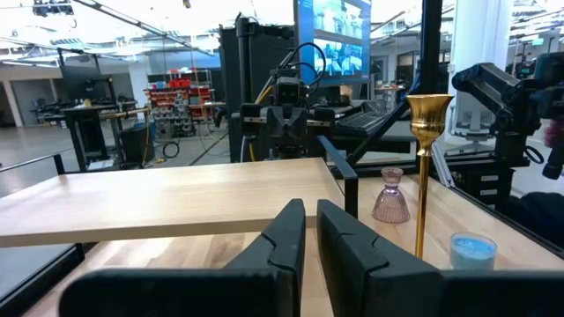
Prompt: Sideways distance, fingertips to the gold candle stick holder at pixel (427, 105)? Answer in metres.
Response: 0.11 m to the right

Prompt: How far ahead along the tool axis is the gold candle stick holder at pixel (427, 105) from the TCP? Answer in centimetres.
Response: 14 cm

